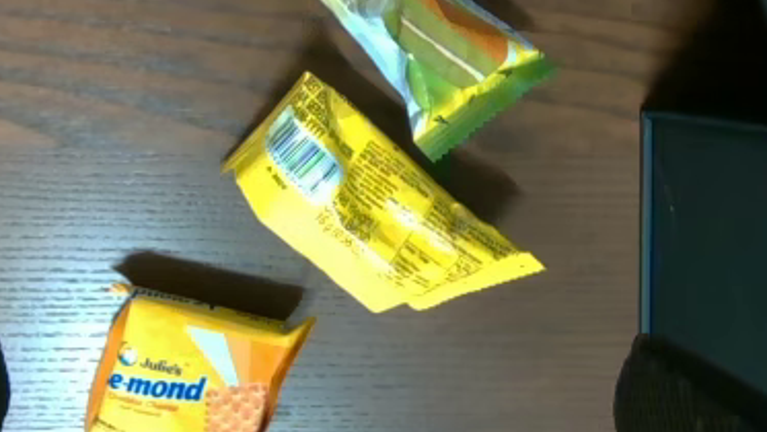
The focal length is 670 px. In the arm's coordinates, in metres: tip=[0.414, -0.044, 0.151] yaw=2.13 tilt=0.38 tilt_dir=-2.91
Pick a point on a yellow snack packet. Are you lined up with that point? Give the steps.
Yellow snack packet: pixel (336, 188)
Going straight down, the gripper lands at: (255, 187)
Offset right in the picture: about 0.027 m
Offset up in the picture: about 0.001 m
Picture right, in the arm's axes = (cos(yaw), sin(yaw)) = (cos(2.13), sin(2.13)) = (-0.531, 0.848)
Picture up, in the arm's axes = (-sin(yaw), cos(yaw)) = (-0.848, -0.531)
Move = offset right * picture right + offset up * picture up = 0.027 * (-0.531, 0.848) + 0.001 * (-0.848, -0.531) = (-0.015, 0.022) m
Goal = tip + move = (0.414, -0.044) + (-0.015, 0.022) = (0.399, -0.022) m
Distance to move = sqrt((-0.015)^2 + 0.022^2) = 0.027 m
Lined up (within 0.02 m)? 0.027 >= 0.02, so no
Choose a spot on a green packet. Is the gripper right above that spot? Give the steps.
Green packet: pixel (455, 58)
Going straight down, the gripper lands at: (255, 187)
Offset right in the picture: about 0.065 m
Offset up in the picture: about 0.044 m
Picture right, in the arm's axes = (cos(yaw), sin(yaw)) = (cos(2.13), sin(2.13)) = (-0.531, 0.848)
Picture up, in the arm's axes = (-sin(yaw), cos(yaw)) = (-0.848, -0.531)
Move = offset right * picture right + offset up * picture up = 0.065 * (-0.531, 0.848) + 0.044 * (-0.848, -0.531) = (-0.072, 0.032) m
Goal = tip + move = (0.414, -0.044) + (-0.072, 0.032) = (0.342, -0.012) m
Distance to move = sqrt((-0.072)^2 + 0.032^2) = 0.079 m
Lined up (within 0.02 m)? 0.079 >= 0.02, so no
